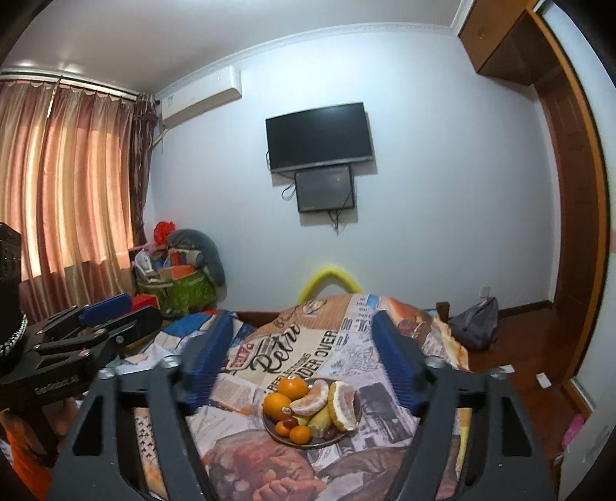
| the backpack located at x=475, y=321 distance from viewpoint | 119.4 centimeters |
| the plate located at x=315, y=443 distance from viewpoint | 31.6 centimeters |
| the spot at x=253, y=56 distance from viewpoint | 153.1 centimeters |
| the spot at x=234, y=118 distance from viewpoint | 169.6 centimeters |
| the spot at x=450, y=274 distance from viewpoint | 152.8 centimeters |
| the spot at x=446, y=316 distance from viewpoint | 95.6 centimeters |
